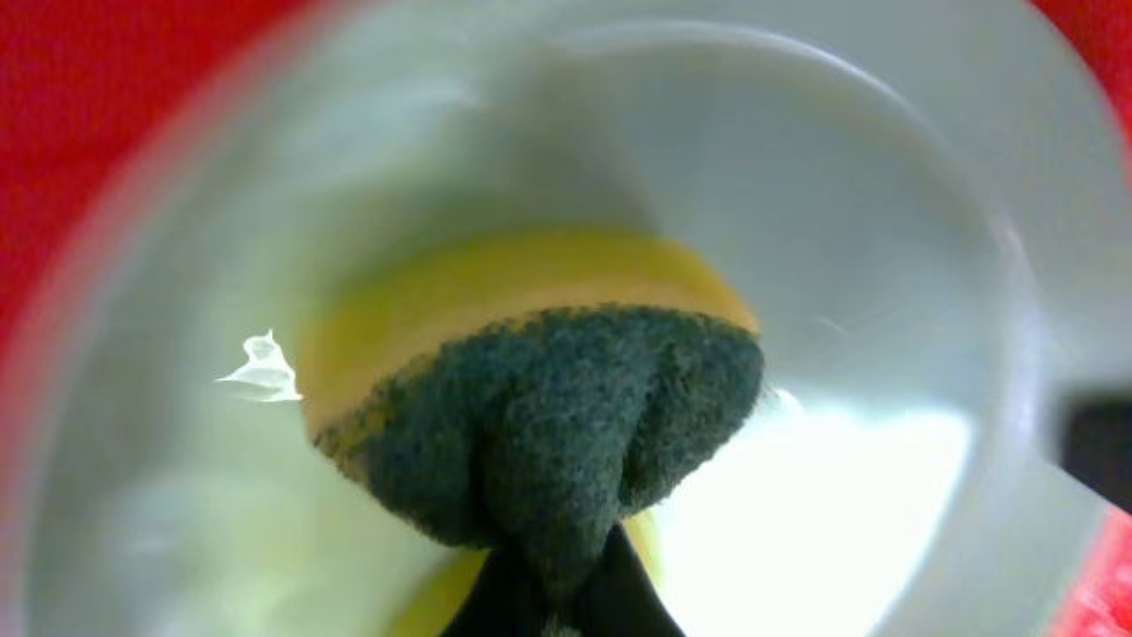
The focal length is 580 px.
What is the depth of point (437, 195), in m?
0.085
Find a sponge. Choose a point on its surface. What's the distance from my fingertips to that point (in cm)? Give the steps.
Where the fingertips would meet: pixel (561, 523), depth ~ 9.5 cm
Sponge: pixel (527, 381), depth ~ 7.6 cm
Forward = object depth - fingertip depth = 7.6 - 9.5 = -1.9 cm
Right of the fingertips ~ -0.4 cm
Down from the fingertips ~ -2.6 cm
Distance = sqrt(forward**2 + right**2 + down**2) = sqrt((-1.9)**2 + (-0.4)**2 + (-2.6)**2) = 3.2 cm
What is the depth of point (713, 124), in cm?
9.5
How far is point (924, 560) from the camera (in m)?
0.143
